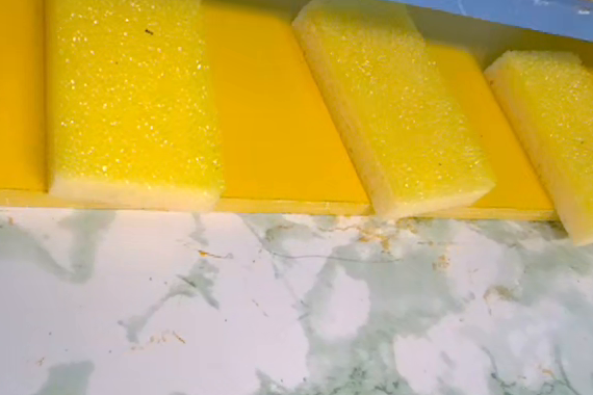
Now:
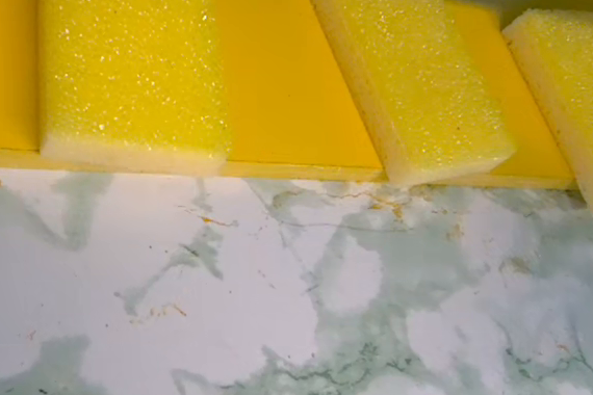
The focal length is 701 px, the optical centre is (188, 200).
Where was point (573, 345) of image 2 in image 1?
[557, 369]
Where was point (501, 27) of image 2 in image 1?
[483, 68]
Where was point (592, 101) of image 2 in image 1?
[570, 137]
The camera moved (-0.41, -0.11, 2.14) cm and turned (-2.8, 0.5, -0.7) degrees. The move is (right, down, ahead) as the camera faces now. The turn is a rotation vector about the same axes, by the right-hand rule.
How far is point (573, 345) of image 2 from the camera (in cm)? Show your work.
Match in image 1: (557, 369)
Lens distortion: small, but non-square pixels can throw off triangulation
Depth: about 34.8 cm
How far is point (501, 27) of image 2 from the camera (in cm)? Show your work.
Match in image 1: (483, 68)
Lens distortion: small, but non-square pixels can throw off triangulation
Depth: about 42.1 cm
